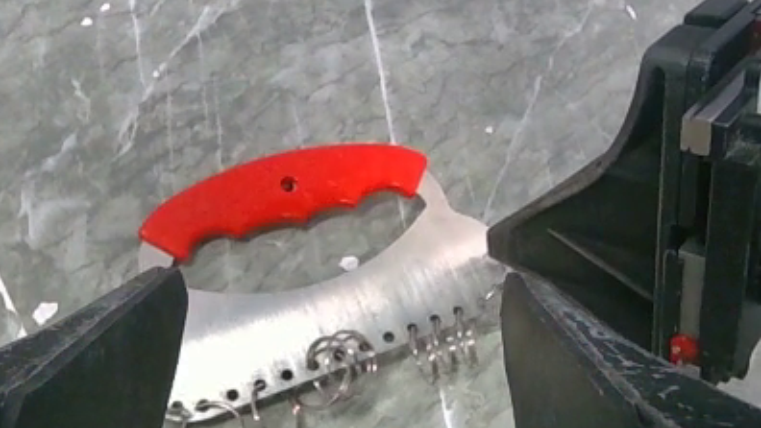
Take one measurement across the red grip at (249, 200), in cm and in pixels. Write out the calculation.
Real size ≈ 11.7 cm
Opposite edges: (141, 231), (421, 153)
Size in pixels = √((421 - 141)² + (231 - 153)²) = 291 px
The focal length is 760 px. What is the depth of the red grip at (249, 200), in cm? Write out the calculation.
Depth = focal length · real size / size in pixels = 760 · 11.7 / 291 = 30.6 cm
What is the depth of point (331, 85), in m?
0.33
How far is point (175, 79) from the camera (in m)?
0.31
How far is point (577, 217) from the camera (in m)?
0.23
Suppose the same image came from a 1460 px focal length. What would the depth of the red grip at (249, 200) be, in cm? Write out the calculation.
Depth = focal length · real size / size in pixels = 1460 · 11.7 / 291 = 58.7 cm
